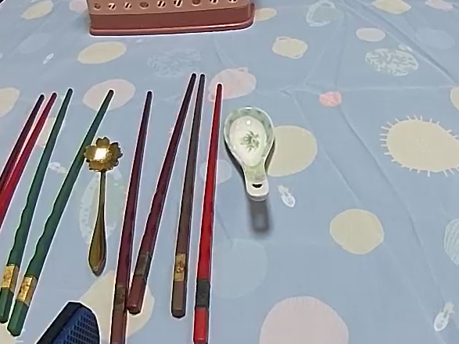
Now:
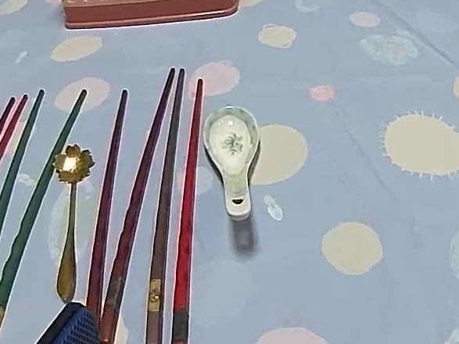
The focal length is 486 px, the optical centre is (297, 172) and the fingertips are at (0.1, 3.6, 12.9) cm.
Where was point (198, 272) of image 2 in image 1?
[218, 248]
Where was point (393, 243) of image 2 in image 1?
[394, 228]
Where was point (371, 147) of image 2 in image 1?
[375, 146]
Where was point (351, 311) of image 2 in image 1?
[356, 285]
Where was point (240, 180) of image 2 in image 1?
[258, 171]
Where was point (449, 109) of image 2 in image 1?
[445, 115]
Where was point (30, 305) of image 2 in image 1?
[62, 277]
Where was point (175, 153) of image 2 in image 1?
[197, 147]
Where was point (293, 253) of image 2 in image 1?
[304, 234]
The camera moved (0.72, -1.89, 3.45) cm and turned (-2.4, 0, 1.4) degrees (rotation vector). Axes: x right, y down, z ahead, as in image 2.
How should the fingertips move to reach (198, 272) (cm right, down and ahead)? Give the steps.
Match in image 1: (218, 248)
Lens distortion: small
Corrected for the turn = (218, 248) rotated by (2.4, 0, -1.4) degrees = (220, 229)
Parallax in y = 229 - 272 = -43 px
Pixels from centre = 229 - 172 = 57 px
Depth = (focal length * move down - pixels from centre * move ahead) / parallax = (486 * (-1.89) - 57 * 3.45) / (-43) = (-918.54 - 196.65) / (-43) = -1115.19 / (-43) = 25.9 cm
Right of the camera ≈ -5.5 cm
Down from the camera ≈ 5.5 cm
From the fingertips = (right, down, depth) - fingertips = (-5.5, 5.5, 25.9) - (0.1, 3.6, 12.9) = (-5.6, 1.9, 13.0) cm
Between the fingers? no
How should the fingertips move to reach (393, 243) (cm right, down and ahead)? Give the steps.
Match in image 1: (394, 228)
Lens distortion: small
Corrected for the turn = (394, 228) rotated by (2.4, 0, -1.4) degrees = (395, 205)
Parallax in y = 205 - 243 = -38 px
Pixels from centre = 205 - 172 = 33 px
Depth = (focal length * move down - pixels from centre * move ahead) / parallax = (486 * (-1.89) - 33 * 3.45) / (-38) = (-918.54 - 113.85) / (-38) = -1032.39 / (-38) = 27.2 cm
Right of the camera ≈ 5.5 cm
Down from the camera ≈ 4.0 cm
From the fingertips = (right, down, depth) - fingertips = (5.5, 4.0, 27.2) - (0.1, 3.6, 12.9) = (5.4, 0.4, 14.3) cm
Between the fingers? no
